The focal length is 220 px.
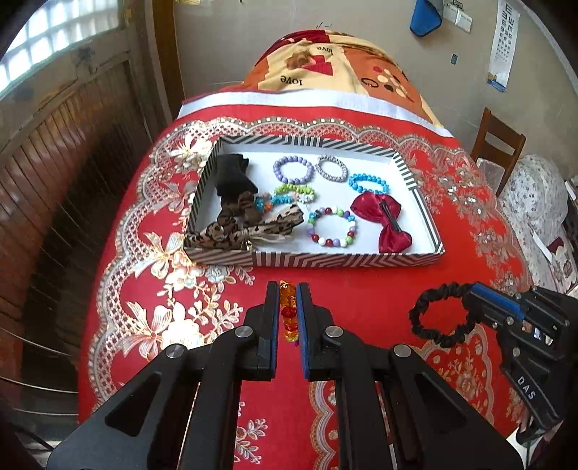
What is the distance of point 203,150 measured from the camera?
0.37 meters

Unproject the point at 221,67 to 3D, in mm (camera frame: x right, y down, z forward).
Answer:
(-222, -580, 577)

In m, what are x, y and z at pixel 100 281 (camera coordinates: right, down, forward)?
(-0.259, 0.062, 0.227)

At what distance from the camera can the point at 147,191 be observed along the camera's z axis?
32.0cm

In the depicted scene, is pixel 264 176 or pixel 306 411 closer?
pixel 306 411

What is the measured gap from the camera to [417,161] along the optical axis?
0.41 m

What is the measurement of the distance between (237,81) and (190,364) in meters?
0.83

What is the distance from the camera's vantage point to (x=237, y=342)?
0.241ft

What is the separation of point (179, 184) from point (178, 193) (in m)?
0.02

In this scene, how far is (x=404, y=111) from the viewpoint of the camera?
0.43m

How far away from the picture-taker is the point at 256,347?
0.249 ft

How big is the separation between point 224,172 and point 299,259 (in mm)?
151

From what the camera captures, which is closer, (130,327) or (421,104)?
(130,327)

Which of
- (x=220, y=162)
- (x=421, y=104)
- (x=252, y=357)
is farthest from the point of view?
(x=421, y=104)

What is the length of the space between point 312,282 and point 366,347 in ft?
0.61

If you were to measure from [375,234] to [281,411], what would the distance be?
252 mm

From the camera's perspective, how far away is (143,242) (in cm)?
26.8

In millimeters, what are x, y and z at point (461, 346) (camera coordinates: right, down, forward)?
(239, 150, 206)

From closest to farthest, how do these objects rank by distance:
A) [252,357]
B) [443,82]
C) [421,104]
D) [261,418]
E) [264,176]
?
1. [252,357]
2. [261,418]
3. [264,176]
4. [421,104]
5. [443,82]

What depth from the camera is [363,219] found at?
0.31 m

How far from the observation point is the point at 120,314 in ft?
0.68

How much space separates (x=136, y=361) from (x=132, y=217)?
0.701 feet

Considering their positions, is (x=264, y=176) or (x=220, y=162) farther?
(x=264, y=176)
